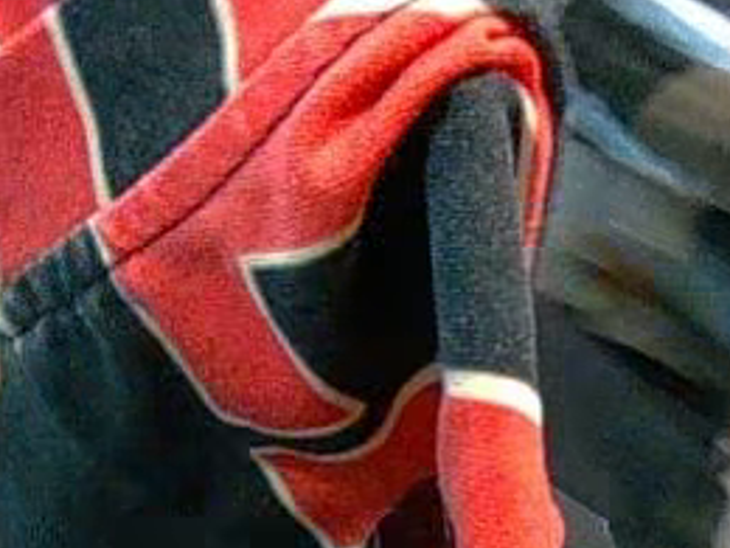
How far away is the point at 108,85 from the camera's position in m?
0.098

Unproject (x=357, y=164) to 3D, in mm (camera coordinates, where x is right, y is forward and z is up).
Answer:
(-1, 81, 8)

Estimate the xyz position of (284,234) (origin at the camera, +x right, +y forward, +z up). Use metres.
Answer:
(-0.006, 0.085, 0.003)

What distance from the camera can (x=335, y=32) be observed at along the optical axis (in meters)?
0.089

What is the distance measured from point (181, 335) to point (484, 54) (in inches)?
1.38

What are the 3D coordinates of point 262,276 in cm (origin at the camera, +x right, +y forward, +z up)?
(-0.8, 8.8, 0.0)

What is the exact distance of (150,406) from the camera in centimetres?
10.2

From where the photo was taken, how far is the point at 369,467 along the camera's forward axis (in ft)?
0.310

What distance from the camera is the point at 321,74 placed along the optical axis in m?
0.086

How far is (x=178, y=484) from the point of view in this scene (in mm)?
100

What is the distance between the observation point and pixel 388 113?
81mm

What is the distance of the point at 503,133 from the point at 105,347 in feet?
0.148

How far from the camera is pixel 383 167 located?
8.3 cm

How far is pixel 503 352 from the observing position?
74 millimetres
